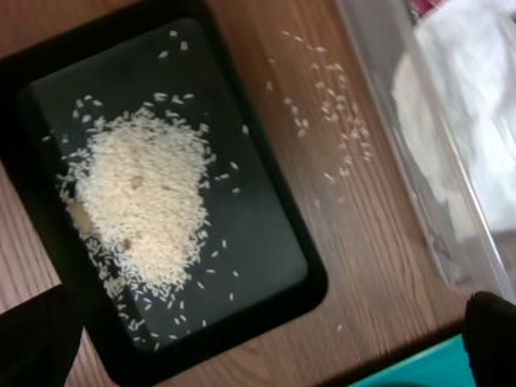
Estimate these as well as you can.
The sideways and vertical offset from the gripper's axis to the black tray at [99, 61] is 14.6 cm to the left and 0.4 cm up.
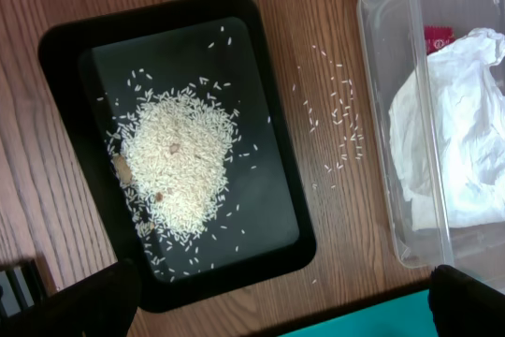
The sideways and vertical offset from the gripper's axis to the red wrapper is 14.9 cm to the right and 5.8 cm up.
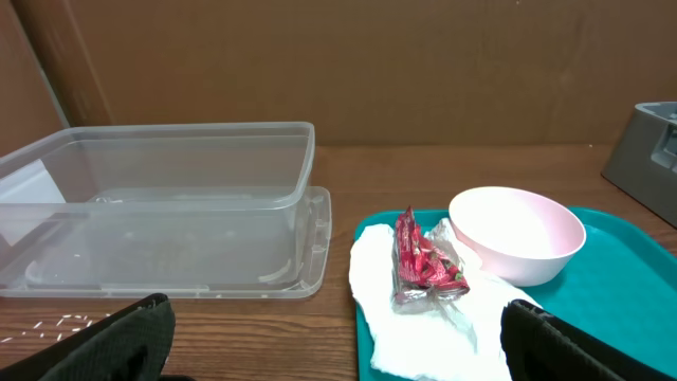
The sideways and vertical offset from the gripper's axis to the white napkin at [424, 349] is 6.2 cm to the right and 14.1 cm down.
